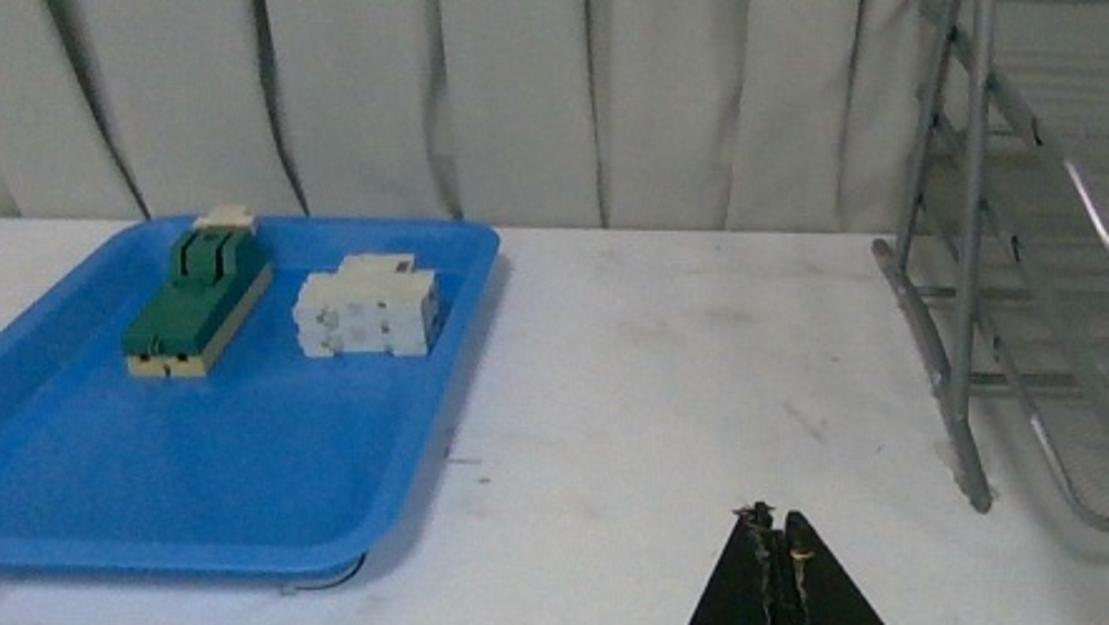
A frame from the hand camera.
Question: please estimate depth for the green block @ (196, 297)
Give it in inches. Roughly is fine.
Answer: 24 inches.

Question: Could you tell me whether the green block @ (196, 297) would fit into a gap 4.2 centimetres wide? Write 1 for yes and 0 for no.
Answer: 0

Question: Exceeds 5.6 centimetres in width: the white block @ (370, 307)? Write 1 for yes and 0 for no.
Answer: 1

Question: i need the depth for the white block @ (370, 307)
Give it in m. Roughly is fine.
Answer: 0.59 metres.

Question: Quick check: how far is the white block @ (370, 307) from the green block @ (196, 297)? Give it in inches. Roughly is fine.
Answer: 5 inches.

